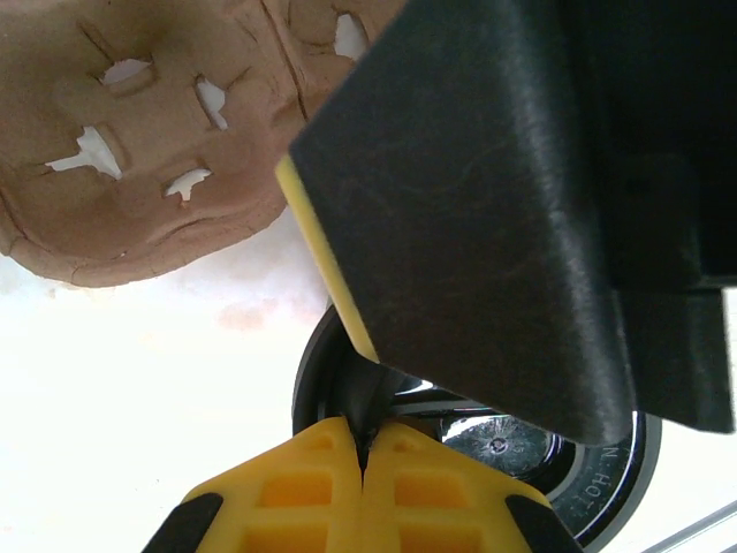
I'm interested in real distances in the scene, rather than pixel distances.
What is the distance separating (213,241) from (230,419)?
103 mm

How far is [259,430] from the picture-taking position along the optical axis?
0.709ft

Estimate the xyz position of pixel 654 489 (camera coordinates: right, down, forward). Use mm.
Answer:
(165, 117, 252)

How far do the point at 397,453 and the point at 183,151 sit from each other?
0.509 feet

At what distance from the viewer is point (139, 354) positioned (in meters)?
0.20

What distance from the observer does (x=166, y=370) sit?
0.20 m

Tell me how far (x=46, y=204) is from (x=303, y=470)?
143 millimetres

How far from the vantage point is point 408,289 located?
0.191 ft

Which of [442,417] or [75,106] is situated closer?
[442,417]

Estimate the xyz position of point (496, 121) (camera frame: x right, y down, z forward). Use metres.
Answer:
(0.012, -0.014, 0.040)

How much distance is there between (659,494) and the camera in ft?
0.83

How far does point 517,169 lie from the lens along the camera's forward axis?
0.04 metres

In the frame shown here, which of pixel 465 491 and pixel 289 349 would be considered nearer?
pixel 465 491

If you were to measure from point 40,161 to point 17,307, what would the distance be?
0.232ft

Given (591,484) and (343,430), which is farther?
(591,484)

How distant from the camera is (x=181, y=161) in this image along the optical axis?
18.4 centimetres

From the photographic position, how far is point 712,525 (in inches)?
10.23

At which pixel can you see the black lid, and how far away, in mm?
(576,462), 104 mm
